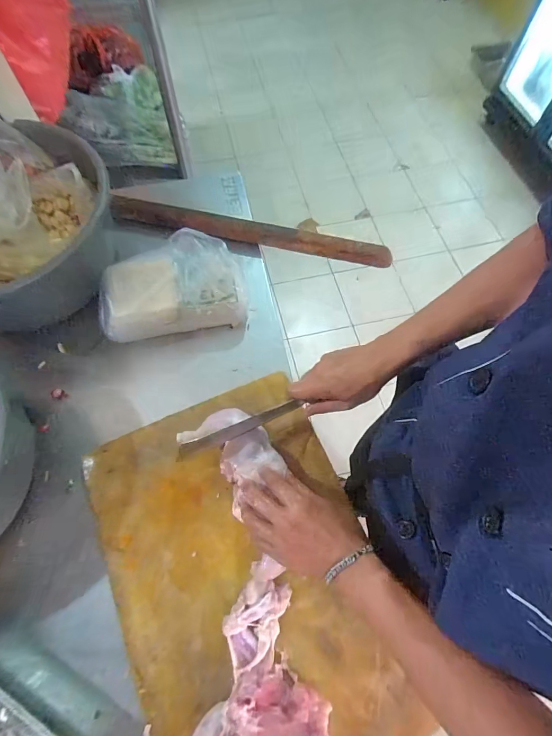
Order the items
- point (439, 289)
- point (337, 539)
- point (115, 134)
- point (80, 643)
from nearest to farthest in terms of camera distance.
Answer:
1. point (337, 539)
2. point (80, 643)
3. point (115, 134)
4. point (439, 289)

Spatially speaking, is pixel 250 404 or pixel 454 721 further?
pixel 250 404

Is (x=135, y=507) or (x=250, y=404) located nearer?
(x=135, y=507)

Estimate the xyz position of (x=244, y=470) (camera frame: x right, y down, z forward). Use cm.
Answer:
(-4.3, 13.9, 48.6)

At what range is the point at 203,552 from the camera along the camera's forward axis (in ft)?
1.591

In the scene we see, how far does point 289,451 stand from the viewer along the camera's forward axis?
0.542 meters

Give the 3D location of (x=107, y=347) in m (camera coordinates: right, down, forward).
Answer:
(-0.271, -0.034, 0.578)

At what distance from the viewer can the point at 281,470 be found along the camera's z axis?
48.3 centimetres

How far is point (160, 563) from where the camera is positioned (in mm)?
471

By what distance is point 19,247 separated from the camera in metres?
0.620

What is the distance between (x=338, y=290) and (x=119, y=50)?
1.226 metres

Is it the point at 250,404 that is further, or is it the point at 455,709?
the point at 250,404

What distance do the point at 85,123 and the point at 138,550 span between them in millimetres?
1128

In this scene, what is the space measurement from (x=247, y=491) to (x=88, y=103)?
3.982 feet

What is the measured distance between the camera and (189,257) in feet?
1.948

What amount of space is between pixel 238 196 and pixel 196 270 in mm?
280

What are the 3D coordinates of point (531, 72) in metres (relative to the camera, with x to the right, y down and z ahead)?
(1.306, -1.512, 1.842)

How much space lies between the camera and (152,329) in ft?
1.901

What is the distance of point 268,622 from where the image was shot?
436 millimetres

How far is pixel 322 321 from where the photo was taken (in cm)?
161.6

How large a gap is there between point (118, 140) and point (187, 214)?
65.0cm

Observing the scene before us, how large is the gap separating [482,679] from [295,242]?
2.109 ft

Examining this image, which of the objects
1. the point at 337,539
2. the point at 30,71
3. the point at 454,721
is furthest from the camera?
the point at 30,71
